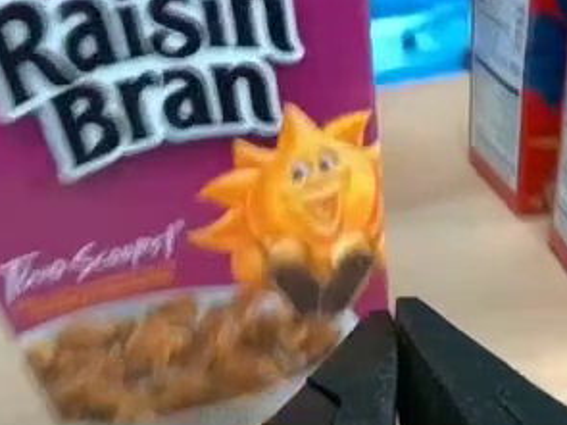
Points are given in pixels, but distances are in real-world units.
distance between pixel column 544, row 22 and pixel column 200, row 72: 109mm.
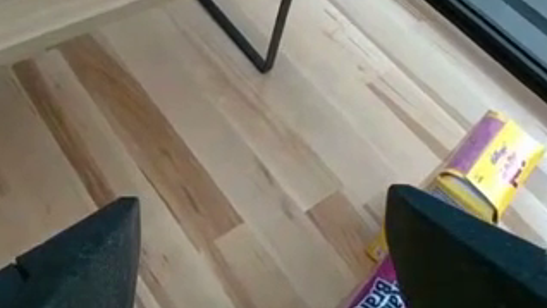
distance between pixel column 384, row 272 and pixel column 9, row 9: 260mm.
